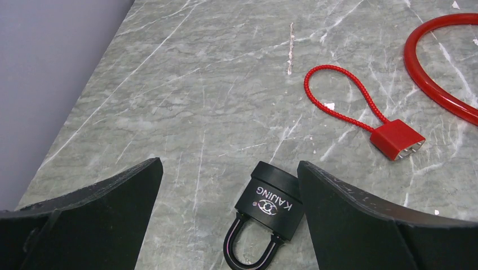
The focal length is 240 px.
- my fingertips and the black padlock, less than 10 cm apart?
- Yep.
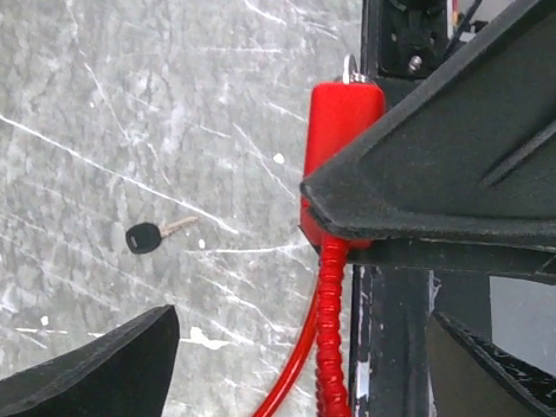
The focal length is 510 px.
- my fingertips and the small key at [147, 235], less than 60 cm apart?
- Yep.
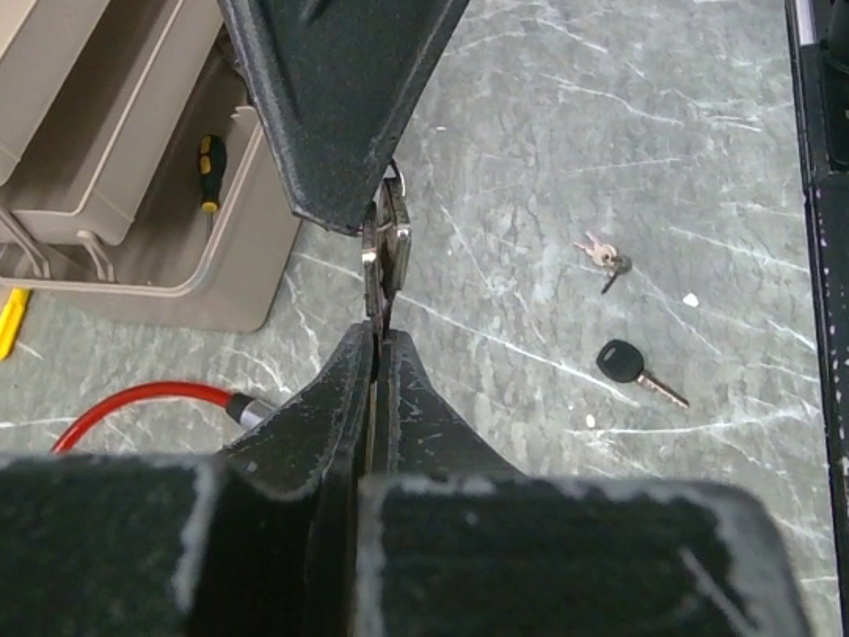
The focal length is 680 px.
- my fingertips and the key at [620, 361], less than 10 cm apart?
- Nope.
